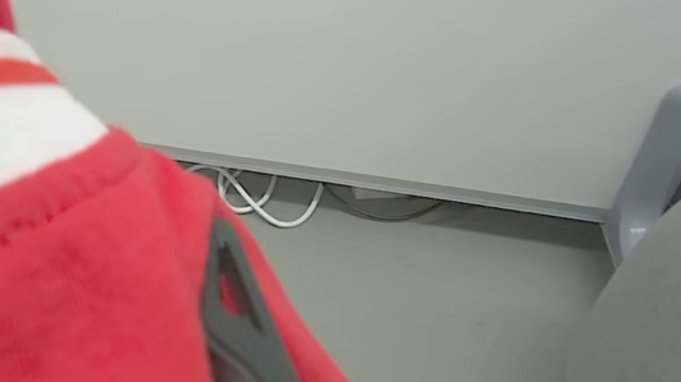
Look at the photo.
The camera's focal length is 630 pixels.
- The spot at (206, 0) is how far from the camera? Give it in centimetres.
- approx. 65.8 centimetres
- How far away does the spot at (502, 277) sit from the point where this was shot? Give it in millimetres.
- approx. 780 millimetres
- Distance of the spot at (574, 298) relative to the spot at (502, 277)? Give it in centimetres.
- approx. 7.7 centimetres
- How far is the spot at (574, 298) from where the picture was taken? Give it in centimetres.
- approx. 76.8 centimetres
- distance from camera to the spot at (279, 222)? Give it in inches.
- approx. 31.9 inches
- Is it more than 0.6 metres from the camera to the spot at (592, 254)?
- yes
